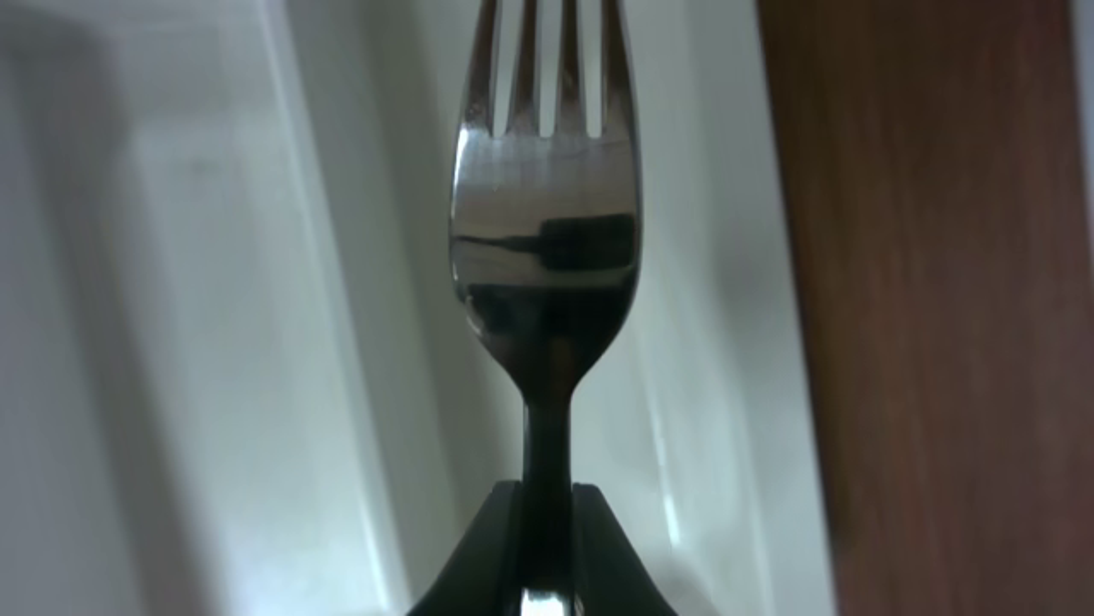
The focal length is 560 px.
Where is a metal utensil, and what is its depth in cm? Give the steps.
Position in the image: (544, 231)
Edges: (460, 298), (631, 298)
Apparent span = 631 - 460 = 171 px
Physical span ≈ 2.6 cm
Distance = focal length * physical span / apparent span = 560 * 2.6 / 171 = 8.5 cm
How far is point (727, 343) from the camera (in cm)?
16.2
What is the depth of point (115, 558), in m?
0.175
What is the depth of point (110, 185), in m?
0.171
